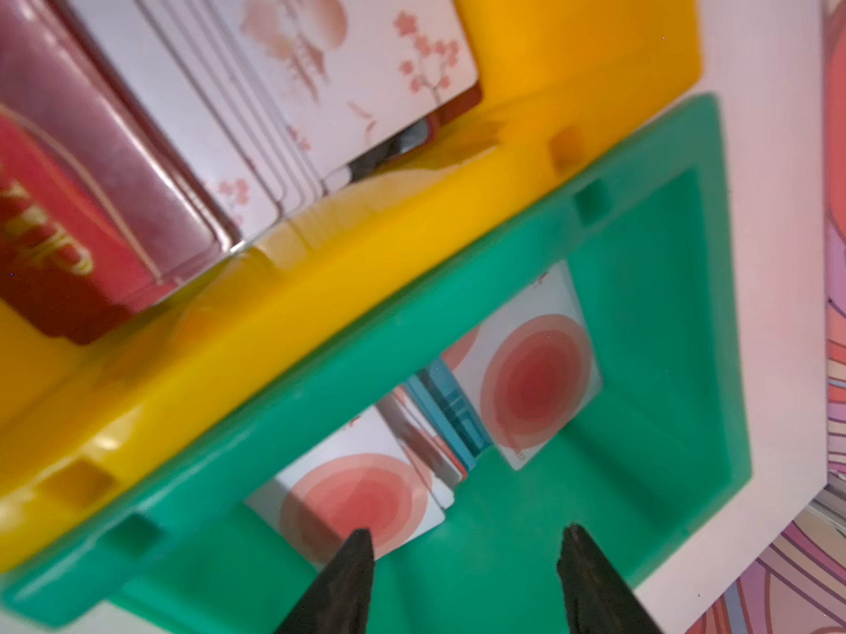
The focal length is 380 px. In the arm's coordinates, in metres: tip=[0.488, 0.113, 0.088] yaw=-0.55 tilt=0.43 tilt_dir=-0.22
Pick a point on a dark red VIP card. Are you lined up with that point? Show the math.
Dark red VIP card: pixel (28, 244)
Going straight down, the gripper lands at: (407, 429)
Error right in the picture ≈ -0.088 m
Error up in the picture ≈ 0.068 m
Picture right, in the arm's axes = (cos(yaw), sin(yaw)) = (cos(-0.55), sin(-0.55)) = (0.853, -0.523)
Picture up, in the arm's axes = (-sin(yaw), cos(yaw)) = (0.523, 0.853)
Move = error right · picture right + error up · picture up = -0.088 · (0.853, -0.523) + 0.068 · (0.523, 0.853) = (-0.039, 0.104) m
New position = tip + move = (0.488, 0.113) + (-0.039, 0.104) = (0.449, 0.217) m
Distance to move = √((-0.039)² + 0.104²) = 0.111 m
Lined up (within 0.02 m)? 0.111 ≥ 0.02, so no
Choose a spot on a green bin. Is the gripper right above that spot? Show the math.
Green bin: pixel (649, 278)
Going straight down, the gripper lands at: (407, 429)
Error right in the picture ≈ 0.060 m
Error up in the picture ≈ 0.058 m
Picture right, in the arm's axes = (cos(yaw), sin(yaw)) = (cos(-0.55), sin(-0.55)) = (0.853, -0.523)
Picture up, in the arm's axes = (-sin(yaw), cos(yaw)) = (0.523, 0.853)
Move = error right · picture right + error up · picture up = 0.060 · (0.853, -0.523) + 0.058 · (0.523, 0.853) = (0.082, 0.018) m
New position = tip + move = (0.488, 0.113) + (0.082, 0.018) = (0.570, 0.131) m
Distance to move = √(0.082² + 0.018²) = 0.084 m
Lined up (within 0.02 m)? 0.084 ≥ 0.02, so no
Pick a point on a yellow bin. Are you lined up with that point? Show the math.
Yellow bin: pixel (360, 278)
Going straight down, the gripper lands at: (407, 429)
Error right in the picture ≈ -0.021 m
Error up in the picture ≈ 0.066 m
Picture right, in the arm's axes = (cos(yaw), sin(yaw)) = (cos(-0.55), sin(-0.55)) = (0.853, -0.523)
Picture up, in the arm's axes = (-sin(yaw), cos(yaw)) = (0.523, 0.853)
Move = error right · picture right + error up · picture up = -0.021 · (0.853, -0.523) + 0.066 · (0.523, 0.853) = (0.017, 0.067) m
New position = tip + move = (0.488, 0.113) + (0.017, 0.067) = (0.505, 0.180) m
Distance to move = √(0.017² + 0.067²) = 0.069 m
Lined up (within 0.02 m)? 0.069 ≥ 0.02, so no
